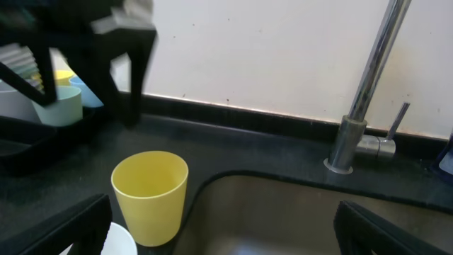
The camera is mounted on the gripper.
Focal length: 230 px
With respect to the camera, is the faucet at x=368, y=92 moved farther or closer when it's brought to the white cup at x=116, y=243?
(A) closer (B) farther
A

Vertical direction only, in the image: which way is the white cup at x=116, y=243 from the faucet at x=368, y=92, up or down?
(A) up (B) down
B

Which way along the image's horizontal axis does the white cup at x=116, y=243 need to go to meet the faucet at x=368, y=92? Select left or right.
(A) left (B) right
B

